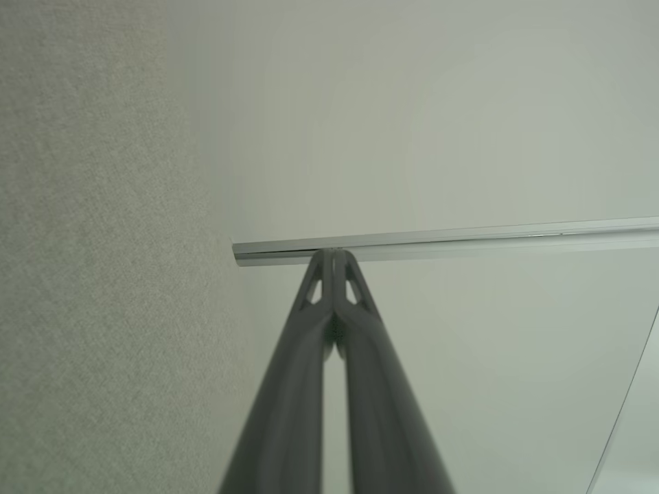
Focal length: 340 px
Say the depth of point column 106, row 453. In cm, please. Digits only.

19.6

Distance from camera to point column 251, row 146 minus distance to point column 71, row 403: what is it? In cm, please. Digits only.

48.2

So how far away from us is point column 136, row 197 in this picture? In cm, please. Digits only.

23.8

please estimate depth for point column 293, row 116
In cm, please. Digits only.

62.7

